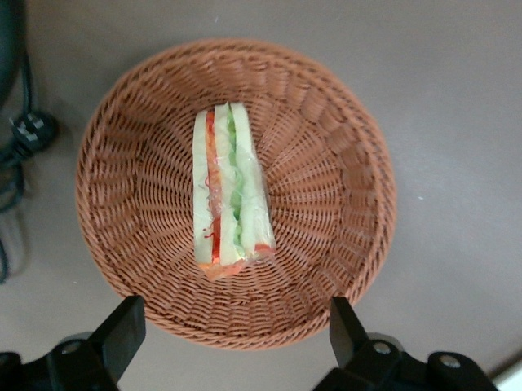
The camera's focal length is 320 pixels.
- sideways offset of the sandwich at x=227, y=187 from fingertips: left 0.6 in
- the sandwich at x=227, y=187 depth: 9.3 in
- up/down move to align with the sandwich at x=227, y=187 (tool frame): up 1.9 in
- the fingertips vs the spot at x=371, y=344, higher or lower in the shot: higher
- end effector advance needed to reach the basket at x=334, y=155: 6.2 in
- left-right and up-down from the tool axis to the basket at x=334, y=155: right 3.2 in; up 2.8 in
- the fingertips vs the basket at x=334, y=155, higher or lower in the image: lower
